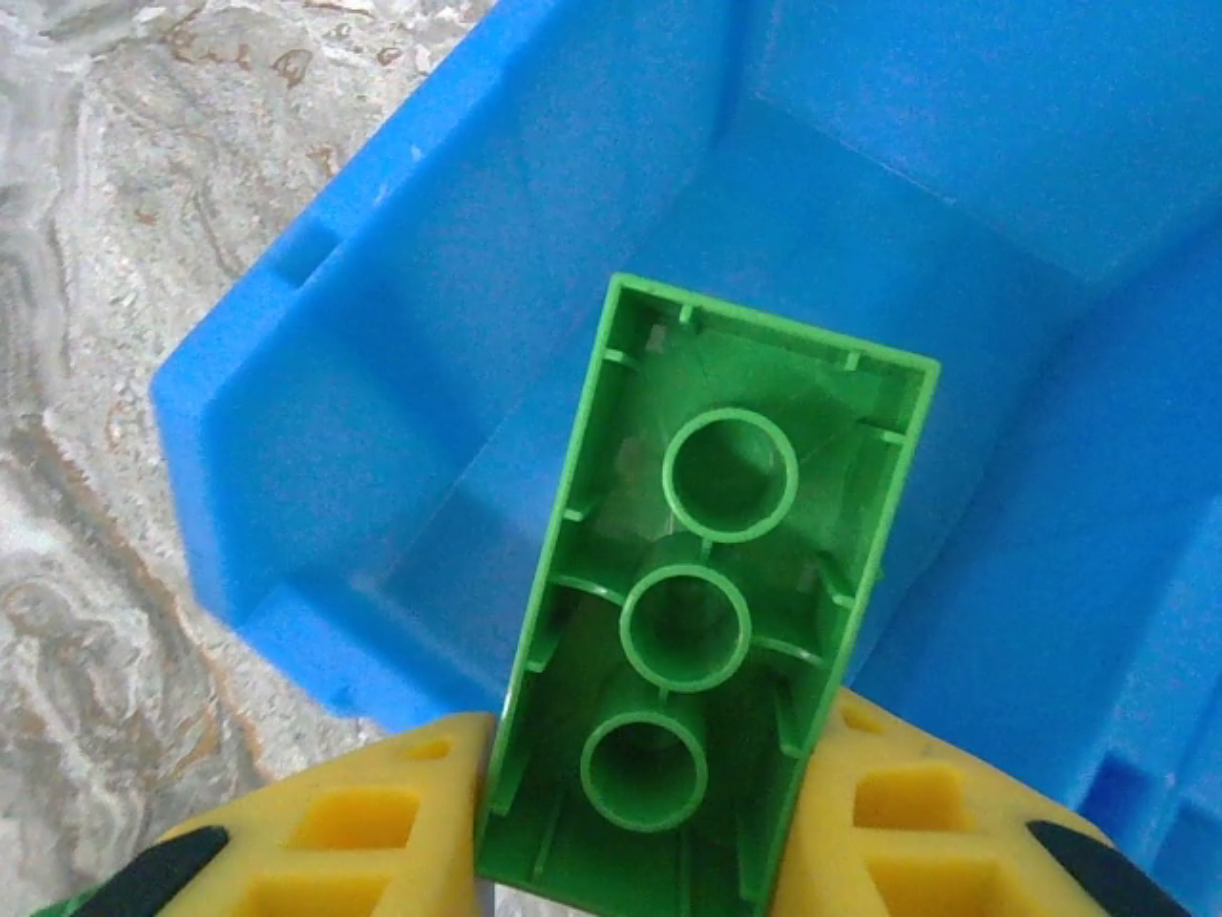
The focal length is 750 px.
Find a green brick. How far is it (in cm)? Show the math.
Pixel: (726, 574)
Endpoints: (536, 573), (849, 660)
Span in pixels = √((849 - 536)² + (660 - 573)²) = 325 px
Actual span ≈ 3.0 cm
Distance = focal length · actual span / span in pixels = 750 · 3.0 / 325 = 6.9 cm
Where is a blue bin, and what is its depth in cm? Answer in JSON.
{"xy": [268, 440], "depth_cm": 13.1}
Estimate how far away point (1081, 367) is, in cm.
19.5
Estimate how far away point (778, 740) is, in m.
0.075
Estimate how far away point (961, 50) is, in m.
0.198
